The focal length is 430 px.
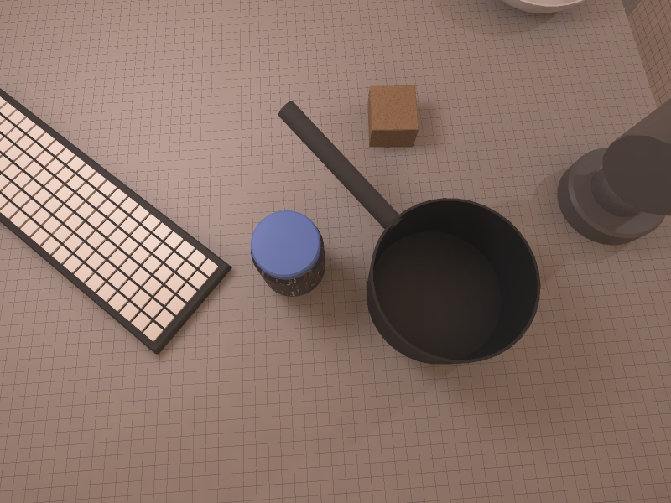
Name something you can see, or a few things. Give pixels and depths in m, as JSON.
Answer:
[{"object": "pot", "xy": [438, 268], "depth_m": 0.531}, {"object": "jar", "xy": [288, 252], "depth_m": 0.441}, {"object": "keyboard", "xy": [100, 230], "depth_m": 0.531}, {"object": "box", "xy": [392, 116], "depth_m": 0.549}]

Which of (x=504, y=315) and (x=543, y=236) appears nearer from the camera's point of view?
(x=504, y=315)

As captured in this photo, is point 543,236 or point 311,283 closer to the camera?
point 311,283

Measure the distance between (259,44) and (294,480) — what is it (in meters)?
0.58

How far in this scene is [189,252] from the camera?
20.60 inches

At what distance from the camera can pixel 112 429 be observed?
48.2 centimetres

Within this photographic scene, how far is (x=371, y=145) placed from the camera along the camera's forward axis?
1.898 ft

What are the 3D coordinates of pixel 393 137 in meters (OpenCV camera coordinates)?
(0.075, -0.147, 0.559)

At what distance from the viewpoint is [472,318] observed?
1.685 ft

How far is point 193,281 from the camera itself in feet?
1.68

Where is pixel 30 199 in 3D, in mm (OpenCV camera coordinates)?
(-384, -65, 546)

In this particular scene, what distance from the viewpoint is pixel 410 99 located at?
1.824ft

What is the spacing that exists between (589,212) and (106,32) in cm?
70.8

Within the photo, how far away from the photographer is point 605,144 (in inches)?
23.03

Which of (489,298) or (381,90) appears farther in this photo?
(381,90)

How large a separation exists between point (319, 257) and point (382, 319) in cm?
9.2

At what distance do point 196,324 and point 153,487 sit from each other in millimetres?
177

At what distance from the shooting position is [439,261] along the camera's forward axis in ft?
1.75
